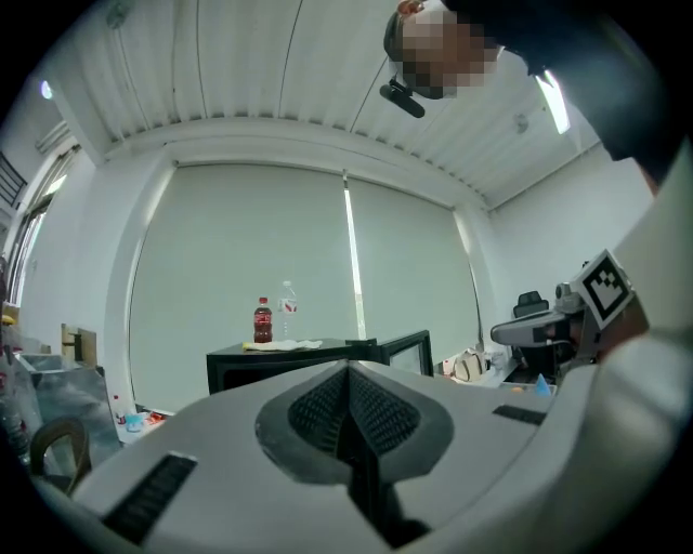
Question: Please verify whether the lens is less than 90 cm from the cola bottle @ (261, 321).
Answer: yes

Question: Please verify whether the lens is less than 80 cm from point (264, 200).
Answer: no

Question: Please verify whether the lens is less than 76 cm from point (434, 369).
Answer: no

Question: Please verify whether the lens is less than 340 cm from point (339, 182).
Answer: yes

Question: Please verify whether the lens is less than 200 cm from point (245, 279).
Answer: yes

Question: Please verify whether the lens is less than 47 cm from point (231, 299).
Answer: no

